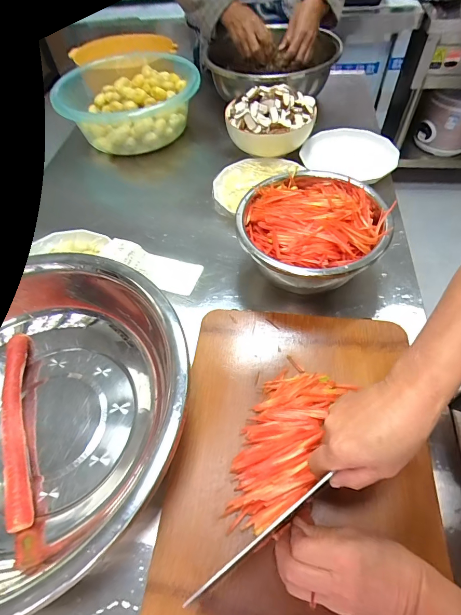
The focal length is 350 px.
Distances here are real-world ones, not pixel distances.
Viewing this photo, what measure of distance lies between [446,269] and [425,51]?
815mm

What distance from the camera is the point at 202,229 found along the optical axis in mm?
673

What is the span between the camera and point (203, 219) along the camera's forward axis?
2.242ft

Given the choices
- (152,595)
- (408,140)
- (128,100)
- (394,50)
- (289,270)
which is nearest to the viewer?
(152,595)

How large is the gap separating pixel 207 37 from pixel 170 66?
162 millimetres

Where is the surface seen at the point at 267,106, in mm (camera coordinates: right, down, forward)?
(73, -397, 687)

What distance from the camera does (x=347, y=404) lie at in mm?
320

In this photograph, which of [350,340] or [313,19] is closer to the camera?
[350,340]

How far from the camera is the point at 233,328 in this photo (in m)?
0.510

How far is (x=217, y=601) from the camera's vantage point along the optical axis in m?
0.331

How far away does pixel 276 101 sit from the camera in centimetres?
68.8

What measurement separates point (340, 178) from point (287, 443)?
1.414 feet

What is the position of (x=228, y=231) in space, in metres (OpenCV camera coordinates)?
(-0.004, -0.144, 0.658)

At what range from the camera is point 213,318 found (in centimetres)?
52.7

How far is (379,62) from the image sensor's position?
1206 mm

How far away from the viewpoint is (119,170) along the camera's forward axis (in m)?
0.845

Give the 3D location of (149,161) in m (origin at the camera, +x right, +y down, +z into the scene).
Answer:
(-0.195, -0.350, 0.834)

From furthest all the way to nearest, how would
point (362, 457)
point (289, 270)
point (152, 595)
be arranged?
point (289, 270) → point (152, 595) → point (362, 457)

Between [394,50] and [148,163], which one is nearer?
[148,163]

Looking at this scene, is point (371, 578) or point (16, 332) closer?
point (371, 578)

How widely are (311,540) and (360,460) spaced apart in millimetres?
92

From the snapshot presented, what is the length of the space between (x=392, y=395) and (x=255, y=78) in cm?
74.5

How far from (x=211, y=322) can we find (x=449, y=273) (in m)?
1.360
